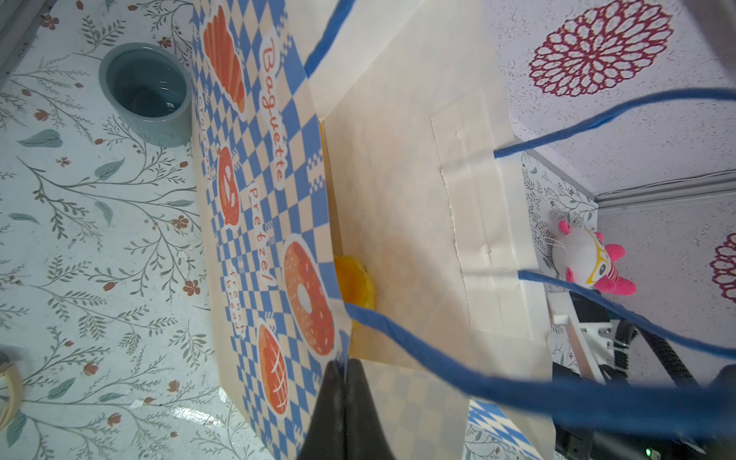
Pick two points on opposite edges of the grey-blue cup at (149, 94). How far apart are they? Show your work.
True size ≈ 7.9 cm
Opposite edges: (124, 120), (181, 64)
Size in the image = √((181 − 124)² + (120 − 64)²) = 80 px
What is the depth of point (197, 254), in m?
0.32
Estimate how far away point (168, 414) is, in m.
0.30
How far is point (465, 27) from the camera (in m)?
0.15
